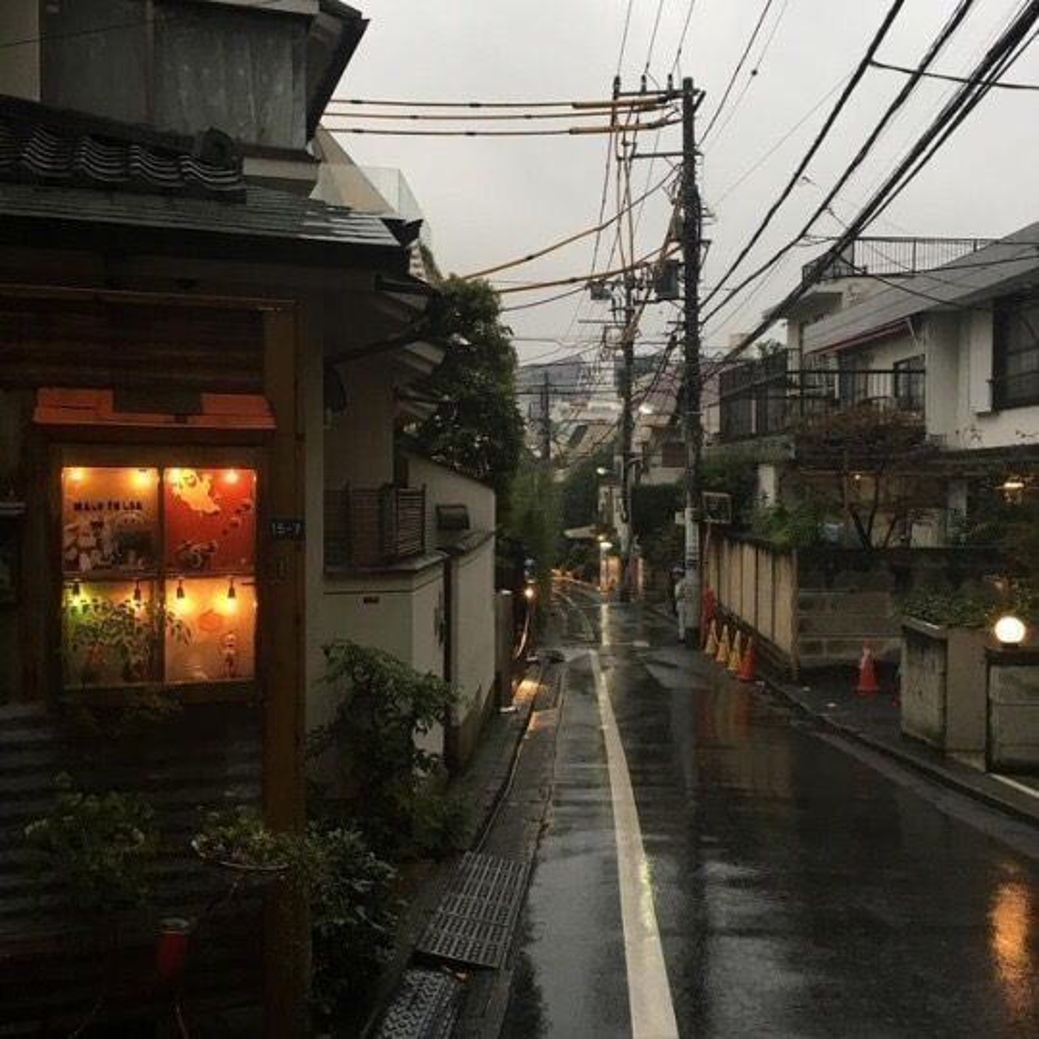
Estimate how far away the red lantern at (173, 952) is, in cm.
437.5
